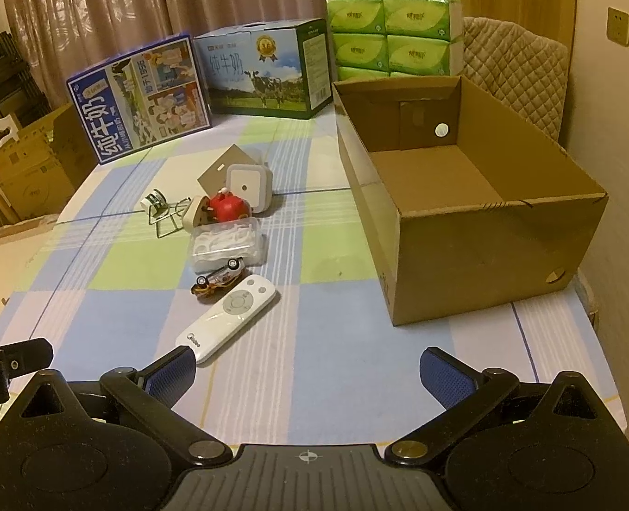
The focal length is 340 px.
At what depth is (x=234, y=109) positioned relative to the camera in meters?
0.729

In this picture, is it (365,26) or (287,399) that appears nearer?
(287,399)

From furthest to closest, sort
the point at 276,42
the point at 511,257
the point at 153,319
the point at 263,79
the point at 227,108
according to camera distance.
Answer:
1. the point at 227,108
2. the point at 263,79
3. the point at 276,42
4. the point at 153,319
5. the point at 511,257

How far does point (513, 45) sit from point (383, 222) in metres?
0.744

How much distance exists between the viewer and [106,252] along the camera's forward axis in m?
0.446

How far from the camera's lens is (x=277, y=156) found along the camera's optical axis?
57.3 cm

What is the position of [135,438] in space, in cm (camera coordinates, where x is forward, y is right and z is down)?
(5.3, -3.4, 3.5)

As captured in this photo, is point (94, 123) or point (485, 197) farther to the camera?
point (94, 123)

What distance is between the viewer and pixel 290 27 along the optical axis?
1.741ft

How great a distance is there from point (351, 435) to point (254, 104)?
670 millimetres

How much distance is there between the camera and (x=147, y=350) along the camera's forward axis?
1.045 ft

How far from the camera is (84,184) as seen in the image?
617mm

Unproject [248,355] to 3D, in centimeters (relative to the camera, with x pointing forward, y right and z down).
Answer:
(30.8, -6.1, 9.3)

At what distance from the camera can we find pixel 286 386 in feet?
0.924

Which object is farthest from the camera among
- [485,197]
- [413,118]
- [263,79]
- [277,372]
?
[263,79]

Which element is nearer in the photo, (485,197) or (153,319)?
(153,319)

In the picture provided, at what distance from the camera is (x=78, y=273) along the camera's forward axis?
0.420 metres

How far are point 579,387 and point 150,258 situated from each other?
459mm

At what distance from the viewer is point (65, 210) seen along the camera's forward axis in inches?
21.95

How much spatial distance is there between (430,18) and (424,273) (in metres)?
0.508

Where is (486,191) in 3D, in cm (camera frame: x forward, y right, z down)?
(44.8, 24.7, -9.4)

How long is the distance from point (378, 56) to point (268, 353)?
1.968ft

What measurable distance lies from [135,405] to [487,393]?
0.280ft
